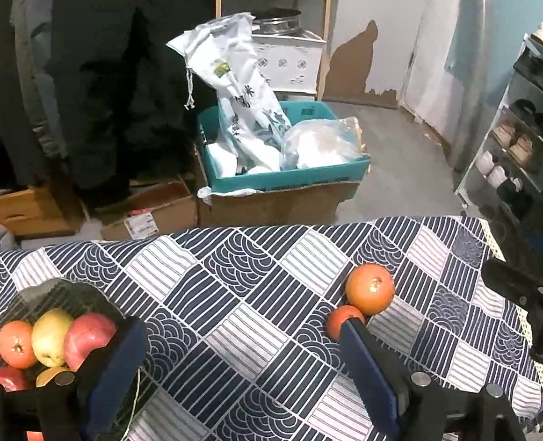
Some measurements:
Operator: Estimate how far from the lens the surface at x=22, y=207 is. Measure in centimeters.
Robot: 62.8
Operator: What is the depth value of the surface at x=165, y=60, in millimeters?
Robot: 467
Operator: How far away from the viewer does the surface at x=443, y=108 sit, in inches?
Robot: 57.0
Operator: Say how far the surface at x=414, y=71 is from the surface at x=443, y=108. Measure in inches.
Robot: 12.5
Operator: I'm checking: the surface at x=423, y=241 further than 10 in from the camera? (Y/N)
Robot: Y
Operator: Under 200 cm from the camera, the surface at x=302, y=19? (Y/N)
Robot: Y
